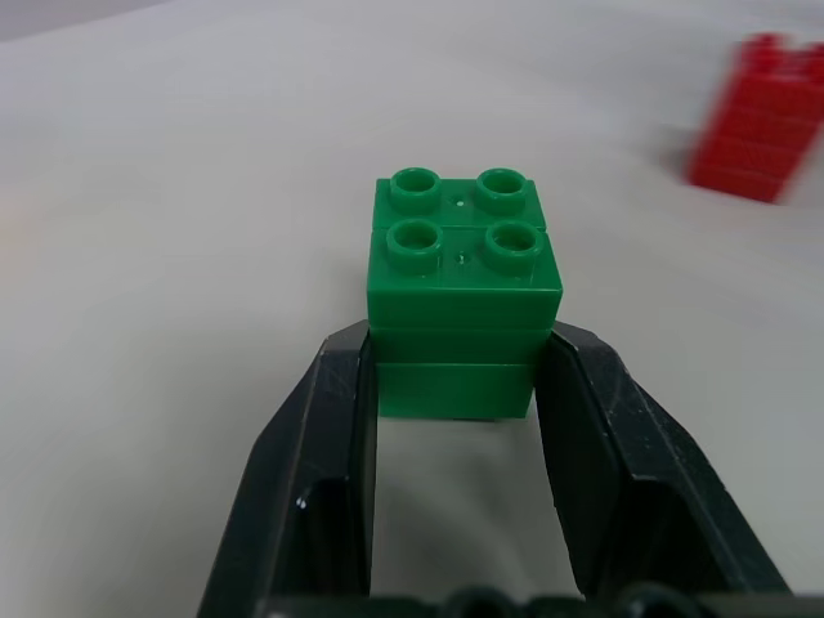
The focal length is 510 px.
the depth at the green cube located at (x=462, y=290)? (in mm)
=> About 81 mm.
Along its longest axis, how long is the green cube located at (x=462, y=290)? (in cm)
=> Best guess, 4.7 cm.
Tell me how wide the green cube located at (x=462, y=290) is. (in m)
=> Around 0.031 m, I'd say.
